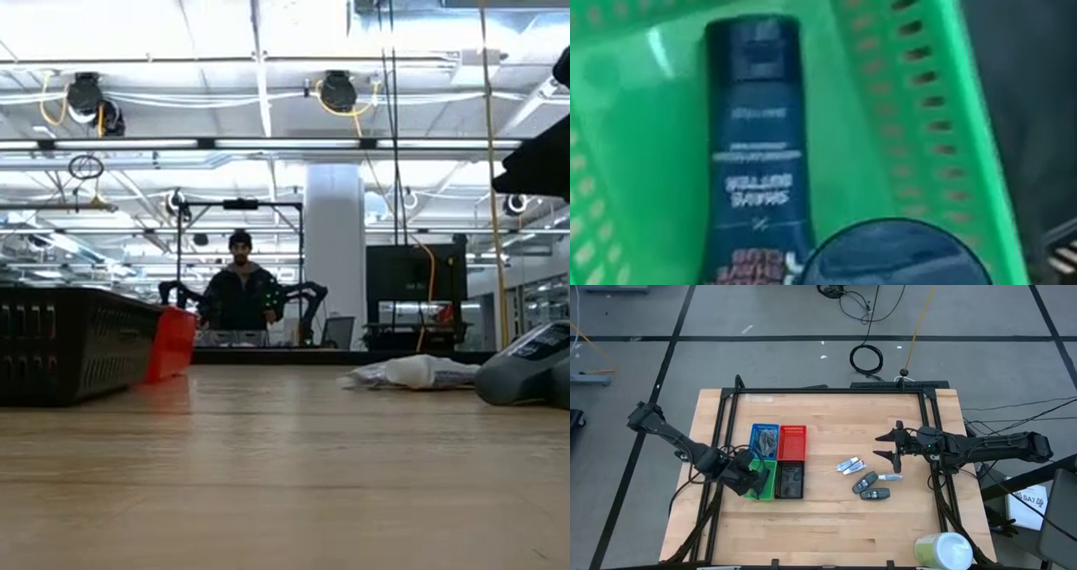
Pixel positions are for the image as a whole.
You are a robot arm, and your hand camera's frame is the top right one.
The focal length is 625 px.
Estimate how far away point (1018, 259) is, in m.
0.179
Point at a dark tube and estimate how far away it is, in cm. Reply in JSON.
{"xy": [749, 164], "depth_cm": 17.9}
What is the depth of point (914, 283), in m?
0.088
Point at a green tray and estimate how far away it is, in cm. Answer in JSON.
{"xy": [599, 137], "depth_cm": 19.5}
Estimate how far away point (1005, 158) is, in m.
0.237
